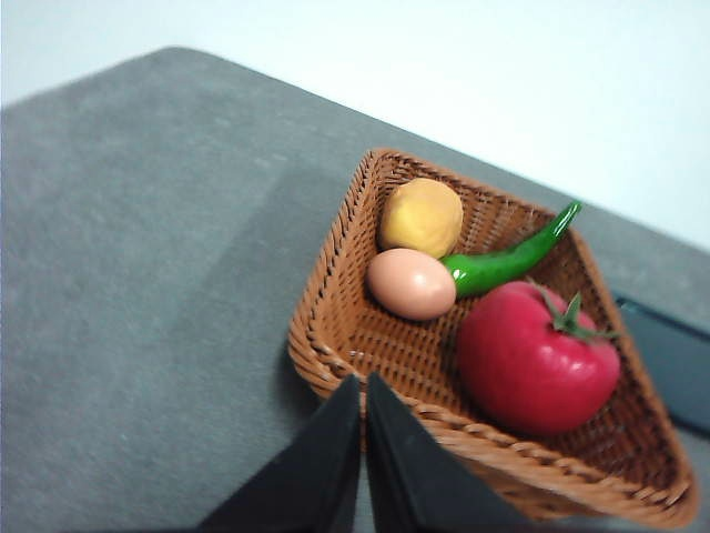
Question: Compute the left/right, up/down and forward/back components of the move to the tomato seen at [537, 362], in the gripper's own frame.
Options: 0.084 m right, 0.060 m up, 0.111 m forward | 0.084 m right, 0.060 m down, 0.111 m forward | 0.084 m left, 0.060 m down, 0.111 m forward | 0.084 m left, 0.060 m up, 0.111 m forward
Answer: 0.084 m right, 0.060 m down, 0.111 m forward

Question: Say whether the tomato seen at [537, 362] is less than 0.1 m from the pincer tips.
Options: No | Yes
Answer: No

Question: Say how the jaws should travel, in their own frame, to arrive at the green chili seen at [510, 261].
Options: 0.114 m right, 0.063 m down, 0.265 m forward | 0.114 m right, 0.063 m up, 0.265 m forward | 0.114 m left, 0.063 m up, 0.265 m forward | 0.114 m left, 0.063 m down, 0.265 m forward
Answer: 0.114 m right, 0.063 m down, 0.265 m forward

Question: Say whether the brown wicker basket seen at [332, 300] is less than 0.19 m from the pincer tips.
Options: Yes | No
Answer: Yes

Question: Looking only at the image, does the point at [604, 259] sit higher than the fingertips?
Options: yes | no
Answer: yes

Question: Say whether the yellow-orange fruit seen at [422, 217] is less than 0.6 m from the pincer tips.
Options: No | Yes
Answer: Yes

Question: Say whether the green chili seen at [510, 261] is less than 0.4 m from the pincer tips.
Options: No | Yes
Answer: Yes

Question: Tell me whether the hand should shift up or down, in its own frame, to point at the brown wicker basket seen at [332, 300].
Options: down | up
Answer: down

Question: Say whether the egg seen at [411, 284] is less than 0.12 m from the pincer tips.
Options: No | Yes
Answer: No

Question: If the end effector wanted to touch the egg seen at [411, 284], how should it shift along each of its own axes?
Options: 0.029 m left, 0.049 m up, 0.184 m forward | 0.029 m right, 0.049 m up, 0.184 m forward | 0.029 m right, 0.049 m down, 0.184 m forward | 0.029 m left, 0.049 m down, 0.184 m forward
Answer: 0.029 m right, 0.049 m down, 0.184 m forward

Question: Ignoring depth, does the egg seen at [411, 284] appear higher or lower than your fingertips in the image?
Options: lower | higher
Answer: higher

